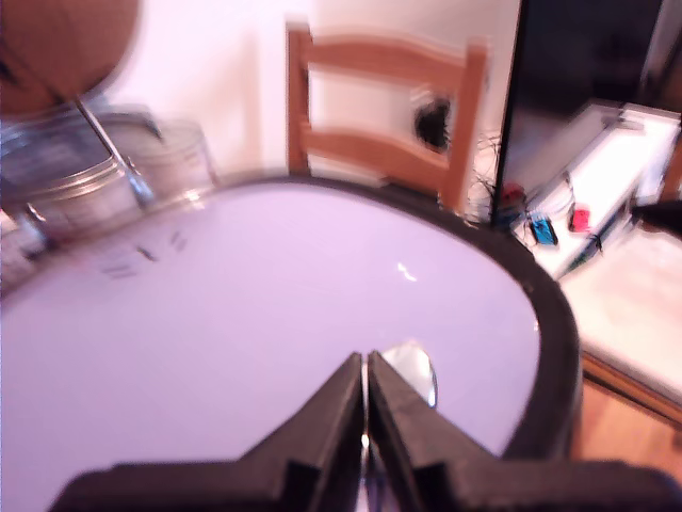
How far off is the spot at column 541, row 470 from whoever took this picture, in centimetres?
I'd estimate 5.5 cm.

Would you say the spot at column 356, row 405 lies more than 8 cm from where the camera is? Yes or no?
yes

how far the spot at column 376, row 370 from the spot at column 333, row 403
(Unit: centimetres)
I get 1.9 cm.

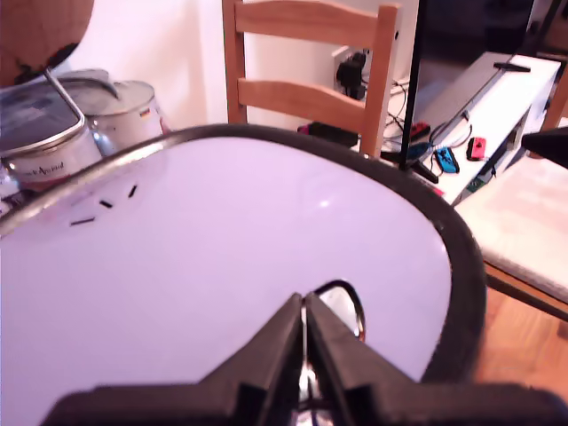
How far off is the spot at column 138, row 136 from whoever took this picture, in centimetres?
I'd estimate 56.2 cm.

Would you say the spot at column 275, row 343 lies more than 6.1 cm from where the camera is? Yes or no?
yes

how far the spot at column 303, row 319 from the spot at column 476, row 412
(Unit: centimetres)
I get 6.6 cm.

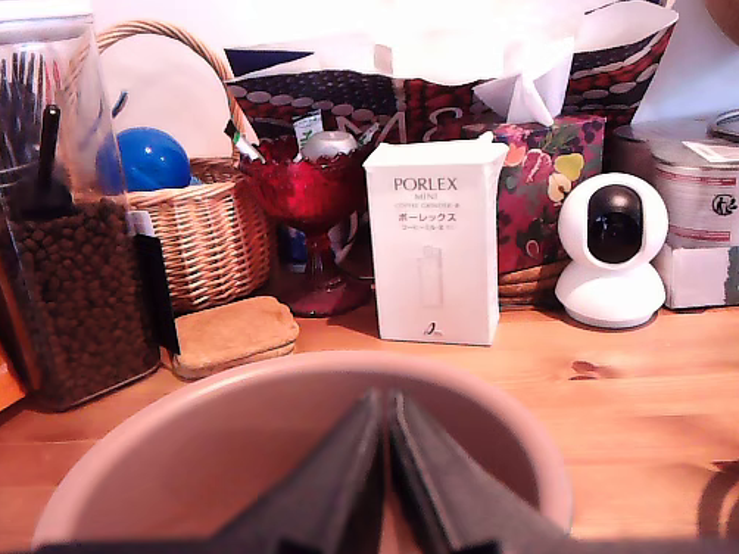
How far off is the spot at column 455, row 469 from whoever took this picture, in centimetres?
I'd estimate 9.7 cm.

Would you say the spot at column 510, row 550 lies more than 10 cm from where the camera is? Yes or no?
no

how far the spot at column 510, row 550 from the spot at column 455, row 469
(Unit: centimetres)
I get 4.0 cm.

